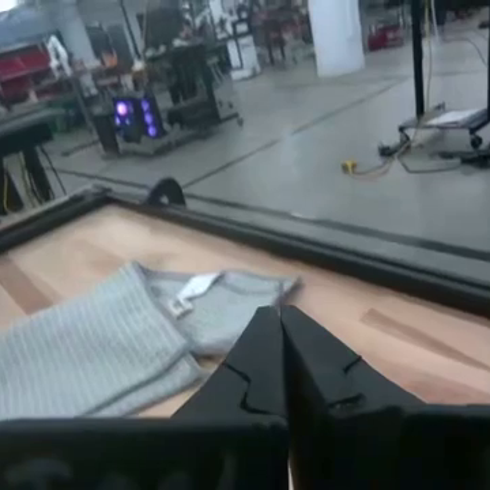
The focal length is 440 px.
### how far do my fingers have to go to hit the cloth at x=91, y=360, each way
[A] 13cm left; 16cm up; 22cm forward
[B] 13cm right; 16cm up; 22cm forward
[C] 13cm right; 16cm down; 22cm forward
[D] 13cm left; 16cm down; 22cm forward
[D] 13cm left; 16cm down; 22cm forward

